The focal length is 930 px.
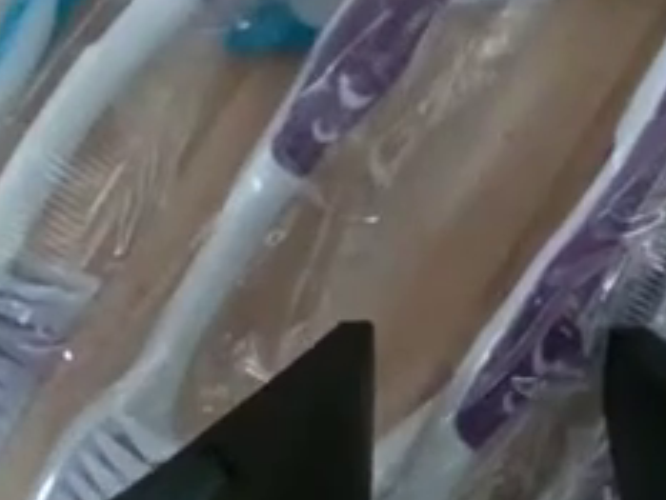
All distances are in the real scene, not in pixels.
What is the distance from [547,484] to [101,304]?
0.197ft

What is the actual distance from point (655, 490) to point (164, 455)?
0.192 feet

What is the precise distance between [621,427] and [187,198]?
5.9 centimetres

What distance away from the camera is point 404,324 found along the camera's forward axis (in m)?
0.116

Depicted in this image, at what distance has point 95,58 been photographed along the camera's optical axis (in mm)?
113

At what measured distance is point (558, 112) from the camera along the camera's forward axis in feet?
0.378

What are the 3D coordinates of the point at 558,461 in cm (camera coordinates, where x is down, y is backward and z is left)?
(2.6, -11.2, -2.7)

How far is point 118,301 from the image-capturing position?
0.397 feet

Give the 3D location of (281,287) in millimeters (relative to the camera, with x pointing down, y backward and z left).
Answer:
(4, -115, 6)

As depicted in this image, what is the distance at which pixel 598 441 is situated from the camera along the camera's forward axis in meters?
0.111

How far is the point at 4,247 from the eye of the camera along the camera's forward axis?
0.379 feet

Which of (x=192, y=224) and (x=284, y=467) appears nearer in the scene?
(x=284, y=467)

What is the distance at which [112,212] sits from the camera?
0.120 meters

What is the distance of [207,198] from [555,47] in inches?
1.90

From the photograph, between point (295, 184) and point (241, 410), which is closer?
point (241, 410)

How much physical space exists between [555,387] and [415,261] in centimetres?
2.3

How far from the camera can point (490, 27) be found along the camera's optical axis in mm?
113

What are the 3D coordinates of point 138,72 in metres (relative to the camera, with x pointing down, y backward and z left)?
(-0.022, -0.117, 0.024)

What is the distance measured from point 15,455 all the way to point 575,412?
0.231 ft

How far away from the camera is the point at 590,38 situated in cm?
11.5

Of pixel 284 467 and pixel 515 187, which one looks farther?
pixel 515 187
